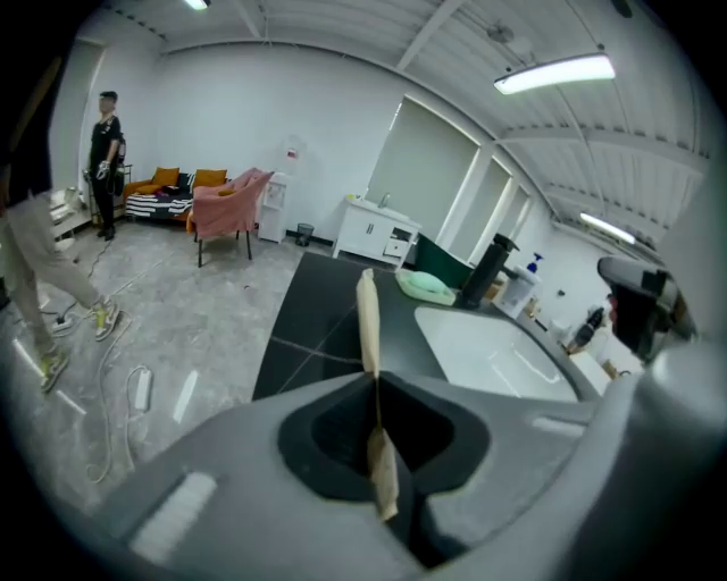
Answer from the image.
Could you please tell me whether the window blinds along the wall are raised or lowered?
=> The window blinds are lowered.
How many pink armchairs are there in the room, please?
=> One pink armchair.
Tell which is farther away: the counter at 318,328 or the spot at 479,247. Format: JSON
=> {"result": "spot at 479,247"}
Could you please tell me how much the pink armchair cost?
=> I'm sorry, but the photo doesn't show how much the pink armchair cost.
